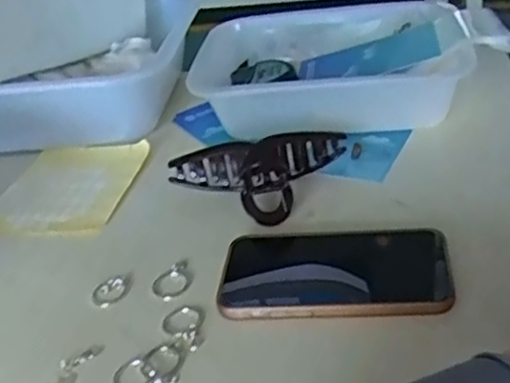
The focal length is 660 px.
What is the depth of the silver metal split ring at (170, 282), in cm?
45.2
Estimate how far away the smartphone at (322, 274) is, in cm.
43.5
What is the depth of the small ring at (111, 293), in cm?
44.8
